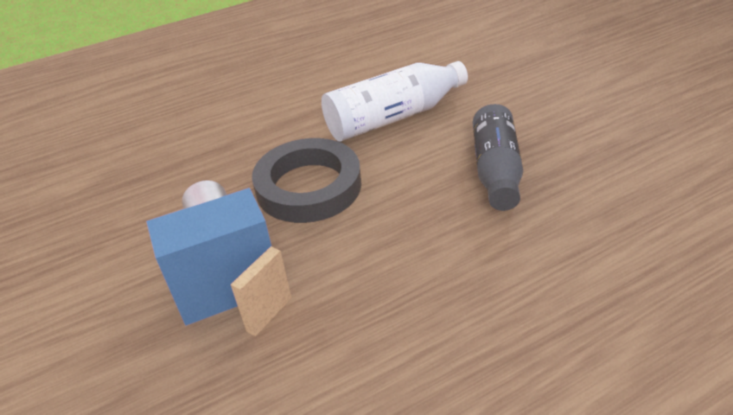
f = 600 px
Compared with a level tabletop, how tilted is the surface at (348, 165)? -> 0°
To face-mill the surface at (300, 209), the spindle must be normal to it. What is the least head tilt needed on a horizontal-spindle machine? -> 2°
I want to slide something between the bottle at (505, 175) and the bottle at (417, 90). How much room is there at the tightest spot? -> 6 cm
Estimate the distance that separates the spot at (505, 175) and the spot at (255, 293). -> 27 cm
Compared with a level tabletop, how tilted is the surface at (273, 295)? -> 90°
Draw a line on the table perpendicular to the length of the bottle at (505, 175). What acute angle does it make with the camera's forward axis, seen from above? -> 86°
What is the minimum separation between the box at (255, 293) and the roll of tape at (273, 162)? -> 9 cm
